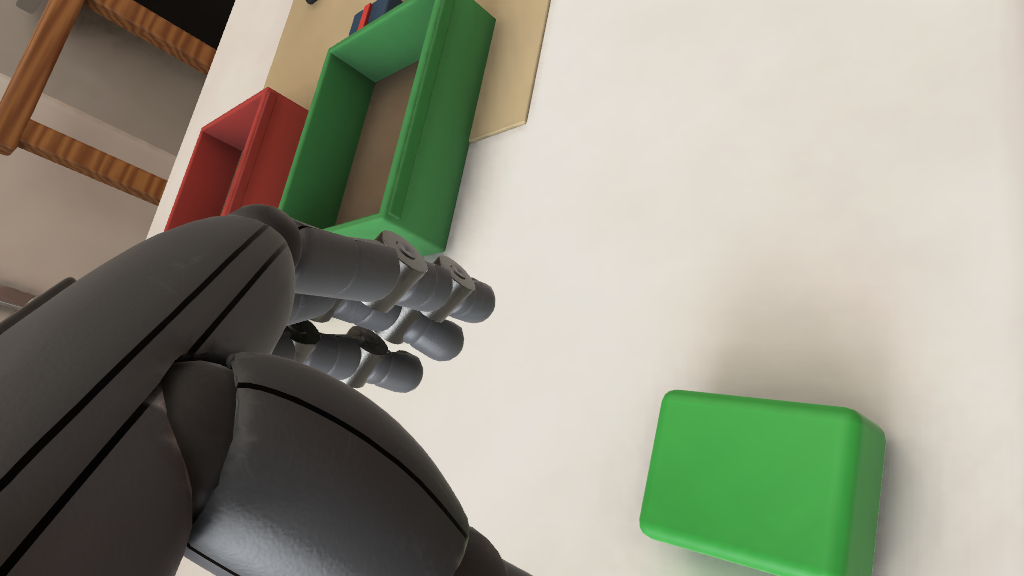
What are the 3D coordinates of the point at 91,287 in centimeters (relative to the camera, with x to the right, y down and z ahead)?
(-4.9, 0.0, 8.2)

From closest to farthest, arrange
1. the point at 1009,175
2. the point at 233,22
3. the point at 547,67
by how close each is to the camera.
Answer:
1. the point at 1009,175
2. the point at 547,67
3. the point at 233,22

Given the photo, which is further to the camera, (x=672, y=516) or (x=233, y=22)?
(x=233, y=22)

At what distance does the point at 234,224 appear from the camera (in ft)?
0.35

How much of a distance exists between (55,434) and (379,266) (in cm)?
8.3

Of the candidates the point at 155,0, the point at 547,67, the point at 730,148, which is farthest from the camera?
the point at 155,0

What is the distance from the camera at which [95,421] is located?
2.54 inches

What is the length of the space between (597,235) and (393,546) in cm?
24.6

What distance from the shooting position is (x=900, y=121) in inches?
9.29

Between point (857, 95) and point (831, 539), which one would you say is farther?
point (857, 95)

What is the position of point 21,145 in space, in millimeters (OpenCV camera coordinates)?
(-937, -272, 1337)

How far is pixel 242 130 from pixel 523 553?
497 mm

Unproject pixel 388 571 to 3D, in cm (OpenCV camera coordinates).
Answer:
(-1.4, 3.2, 8.0)

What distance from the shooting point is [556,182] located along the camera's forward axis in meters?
0.35

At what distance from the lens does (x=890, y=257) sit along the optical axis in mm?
222

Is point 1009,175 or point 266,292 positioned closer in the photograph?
point 266,292

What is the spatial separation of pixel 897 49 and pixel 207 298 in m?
0.25

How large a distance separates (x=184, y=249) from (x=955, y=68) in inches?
9.54

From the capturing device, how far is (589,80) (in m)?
0.36

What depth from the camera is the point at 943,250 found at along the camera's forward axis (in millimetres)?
212

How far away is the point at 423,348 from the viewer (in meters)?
0.18

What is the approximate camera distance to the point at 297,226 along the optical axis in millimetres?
124

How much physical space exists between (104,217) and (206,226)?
1.74 metres
